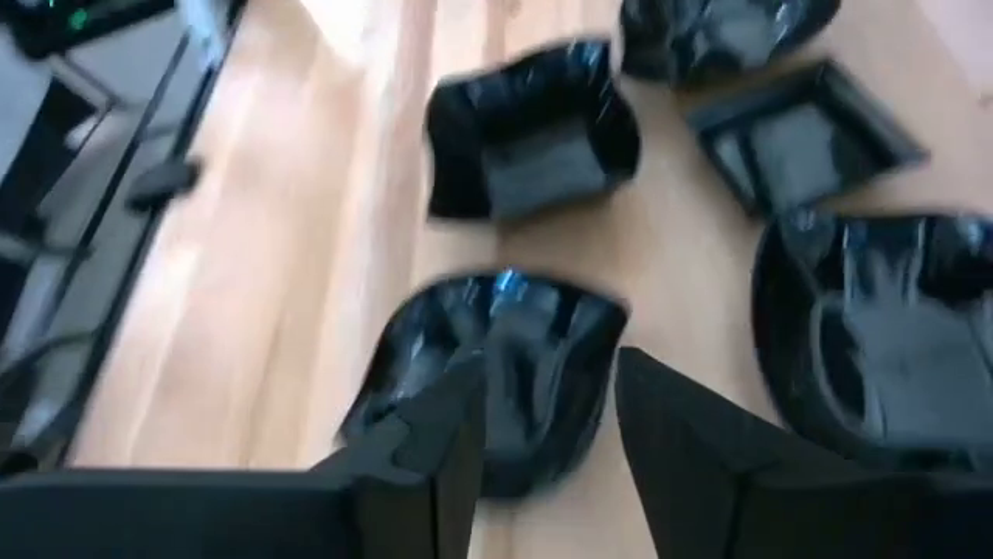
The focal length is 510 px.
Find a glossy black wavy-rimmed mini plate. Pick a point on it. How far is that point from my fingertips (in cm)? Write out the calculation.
Where the fingertips would meet: pixel (547, 368), depth ≈ 10.9 cm
Glossy black wavy-rimmed mini plate: pixel (532, 126), depth ≈ 22.4 cm
Forward = object depth - fingertip depth = 22.4 - 10.9 = 11.5 cm
Right of the fingertips ≈ 0.5 cm
Down from the fingertips ≈ -8.7 cm
Straight-line distance = √(forward² + right² + down²) = √(11.5² + 0.5² + (-8.7)²) = 14.4 cm
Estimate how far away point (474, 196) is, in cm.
22.1
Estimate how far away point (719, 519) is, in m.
0.065
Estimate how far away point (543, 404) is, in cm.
16.0
